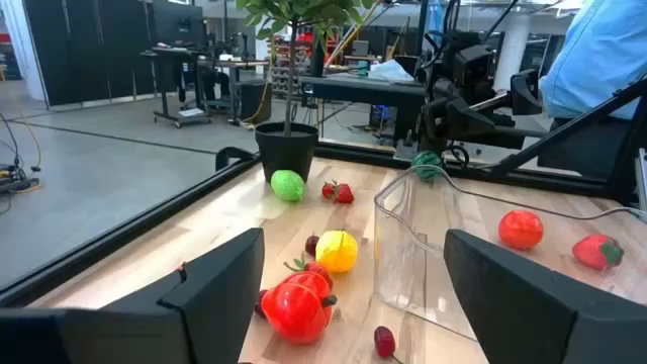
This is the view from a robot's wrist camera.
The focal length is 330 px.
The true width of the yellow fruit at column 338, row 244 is 48 millimetres.
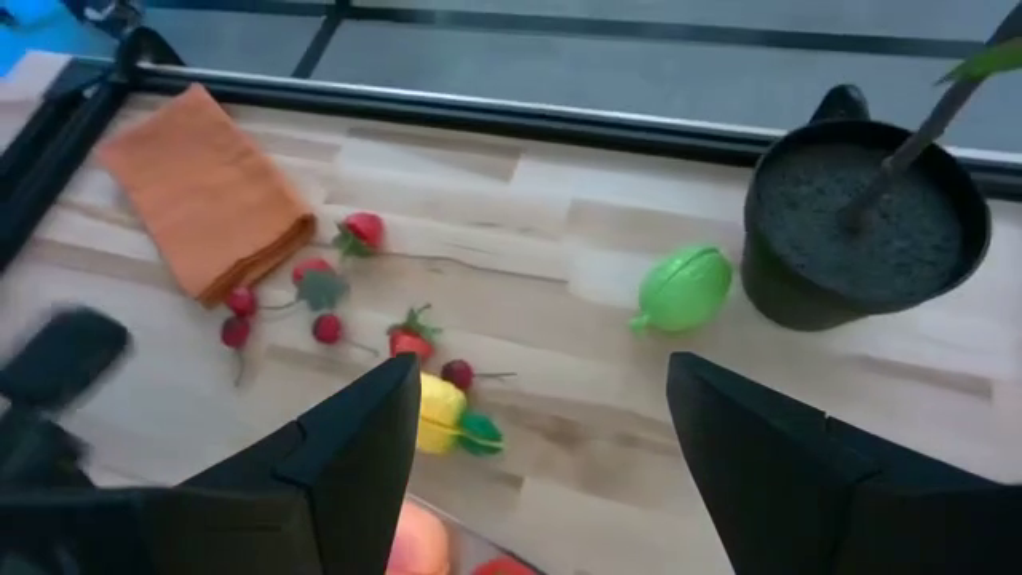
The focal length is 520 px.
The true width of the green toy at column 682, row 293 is 56 millimetres.
